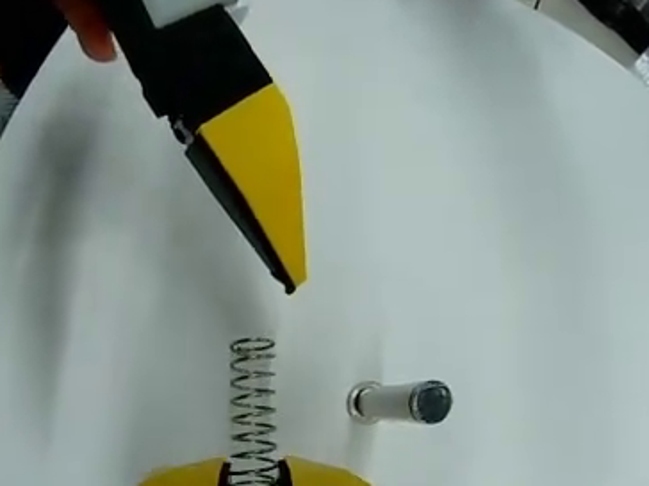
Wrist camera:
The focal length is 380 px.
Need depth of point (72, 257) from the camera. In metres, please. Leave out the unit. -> 0.14
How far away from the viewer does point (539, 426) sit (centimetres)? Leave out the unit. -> 15
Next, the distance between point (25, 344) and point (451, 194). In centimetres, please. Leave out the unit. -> 21
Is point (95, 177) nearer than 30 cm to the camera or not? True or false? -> true
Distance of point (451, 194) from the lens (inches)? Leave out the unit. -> 7
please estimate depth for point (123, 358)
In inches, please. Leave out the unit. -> 5
